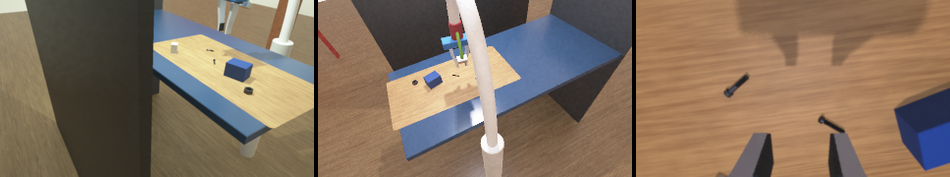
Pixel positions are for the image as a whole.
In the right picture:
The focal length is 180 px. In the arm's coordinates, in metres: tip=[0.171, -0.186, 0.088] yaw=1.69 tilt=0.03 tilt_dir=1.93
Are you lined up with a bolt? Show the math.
Bolt: pixel (830, 125)
Where the gripper would land: (801, 85)
Gap right in the image: about 0.034 m
Gap up in the image: about -0.048 m
Image right, in the arm's axes = (cos(yaw), sin(yaw)) = (cos(1.69), sin(1.69)) = (-0.119, 0.993)
Image up, in the arm's axes = (-sin(yaw), cos(yaw)) = (-0.993, -0.119)
Move = gap right * image right + gap up * image up = 0.034 * (-0.119, 0.993) + (-0.048) * (-0.993, -0.119) = (0.044, 0.039) m
New position = tip + move = (0.171, -0.186) + (0.044, 0.039) = (0.215, -0.147) m
Distance to move = sqrt(0.044^2 + 0.039^2) = 0.059 m
Lined up (within 0.02 m)? 0.059 >= 0.02, so no
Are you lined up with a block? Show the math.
Block: pixel (947, 127)
Where the gripper would land: (801, 85)
Gap right in the image: about 0.139 m
Gap up in the image: about -0.023 m
Image right, in the arm's axes = (cos(yaw), sin(yaw)) = (cos(1.69), sin(1.69)) = (-0.119, 0.993)
Image up, in the arm's axes = (-sin(yaw), cos(yaw)) = (-0.993, -0.119)
Move = gap right * image right + gap up * image up = 0.139 * (-0.119, 0.993) + (-0.023) * (-0.993, -0.119) = (0.006, 0.141) m
New position = tip + move = (0.171, -0.186) + (0.006, 0.141) = (0.177, -0.045) m
Distance to move = sqrt(0.006^2 + 0.141^2) = 0.141 m
Lined up (within 0.02 m)? 0.141 >= 0.02, so no
